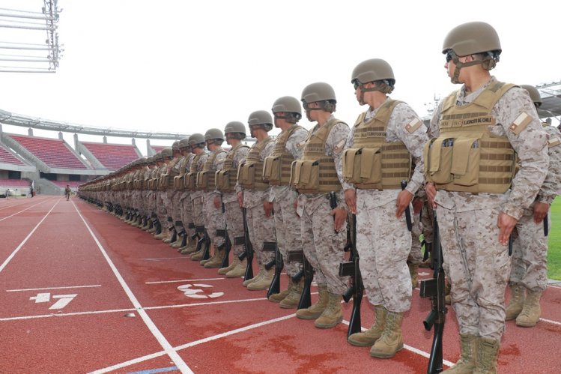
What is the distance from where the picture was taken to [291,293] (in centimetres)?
529

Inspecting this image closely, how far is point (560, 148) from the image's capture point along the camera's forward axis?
175 inches

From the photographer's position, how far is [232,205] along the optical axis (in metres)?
7.32

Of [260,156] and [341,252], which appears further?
[260,156]

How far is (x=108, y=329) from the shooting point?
4438 mm

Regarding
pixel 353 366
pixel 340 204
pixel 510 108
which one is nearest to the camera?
pixel 510 108

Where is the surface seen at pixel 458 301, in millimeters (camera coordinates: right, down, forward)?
(1229, 790, 3051)

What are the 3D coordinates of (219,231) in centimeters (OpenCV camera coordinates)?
(-109, 79, 793)

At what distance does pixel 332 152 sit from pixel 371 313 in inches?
73.8

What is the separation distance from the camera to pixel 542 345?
376 centimetres

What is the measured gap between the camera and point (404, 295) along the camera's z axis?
142 inches

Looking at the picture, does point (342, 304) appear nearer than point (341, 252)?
No

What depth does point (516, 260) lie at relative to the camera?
185 inches

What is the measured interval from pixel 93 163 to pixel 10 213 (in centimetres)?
4933

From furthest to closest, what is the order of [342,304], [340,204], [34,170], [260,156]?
[34,170] → [260,156] → [342,304] → [340,204]

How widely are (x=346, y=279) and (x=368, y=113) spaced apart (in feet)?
5.45

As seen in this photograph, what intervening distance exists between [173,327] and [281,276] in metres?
2.77

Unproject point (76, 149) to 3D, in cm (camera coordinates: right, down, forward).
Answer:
(-3299, -606, 7162)

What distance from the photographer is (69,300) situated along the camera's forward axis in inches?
222

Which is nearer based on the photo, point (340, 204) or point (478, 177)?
point (478, 177)

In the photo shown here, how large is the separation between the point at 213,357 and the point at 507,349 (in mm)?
2432

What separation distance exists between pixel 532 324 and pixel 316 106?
3.06 m

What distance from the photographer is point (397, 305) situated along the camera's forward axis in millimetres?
3619
